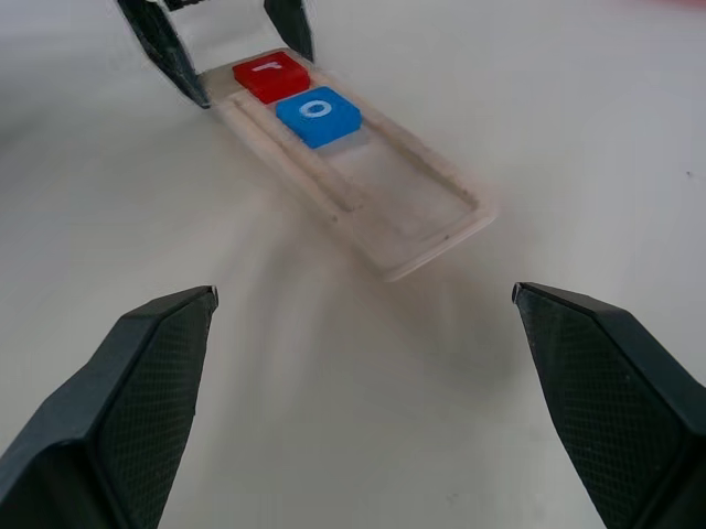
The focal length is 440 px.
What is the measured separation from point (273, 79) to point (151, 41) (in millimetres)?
66

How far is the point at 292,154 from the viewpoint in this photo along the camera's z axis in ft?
0.728

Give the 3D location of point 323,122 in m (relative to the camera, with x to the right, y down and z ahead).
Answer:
(-0.012, -0.074, 0.227)

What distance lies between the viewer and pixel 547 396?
0.293 ft

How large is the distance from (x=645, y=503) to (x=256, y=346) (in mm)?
129

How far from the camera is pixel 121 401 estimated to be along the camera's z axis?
60mm

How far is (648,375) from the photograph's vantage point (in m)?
0.062

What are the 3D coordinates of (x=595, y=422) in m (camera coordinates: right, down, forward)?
(0.041, 0.026, 0.071)

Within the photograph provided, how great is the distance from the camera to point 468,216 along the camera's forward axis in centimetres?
19.3

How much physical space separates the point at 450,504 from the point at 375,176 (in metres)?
0.143

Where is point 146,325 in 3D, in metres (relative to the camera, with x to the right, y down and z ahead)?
(-0.033, 0.010, 0.072)

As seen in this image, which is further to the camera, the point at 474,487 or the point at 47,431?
the point at 474,487

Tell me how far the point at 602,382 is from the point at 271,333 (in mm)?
121

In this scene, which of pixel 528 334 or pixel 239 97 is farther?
pixel 239 97

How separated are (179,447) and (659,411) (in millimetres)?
77

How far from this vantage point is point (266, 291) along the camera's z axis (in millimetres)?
181

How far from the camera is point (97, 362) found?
6.5 cm

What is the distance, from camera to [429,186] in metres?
0.206

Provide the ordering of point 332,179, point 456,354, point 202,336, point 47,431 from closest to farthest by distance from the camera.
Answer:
1. point 47,431
2. point 202,336
3. point 456,354
4. point 332,179

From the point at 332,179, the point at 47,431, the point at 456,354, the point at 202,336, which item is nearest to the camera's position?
the point at 47,431

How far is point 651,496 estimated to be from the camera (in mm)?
60
